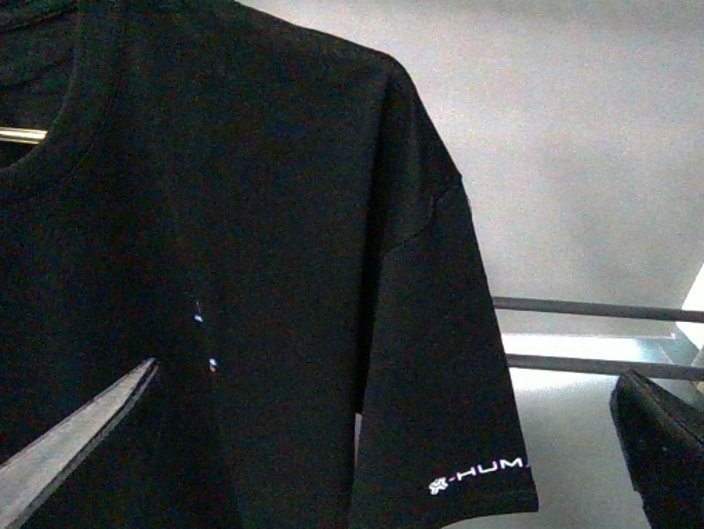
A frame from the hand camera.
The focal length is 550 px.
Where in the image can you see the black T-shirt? (239, 258)
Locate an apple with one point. No apple visible
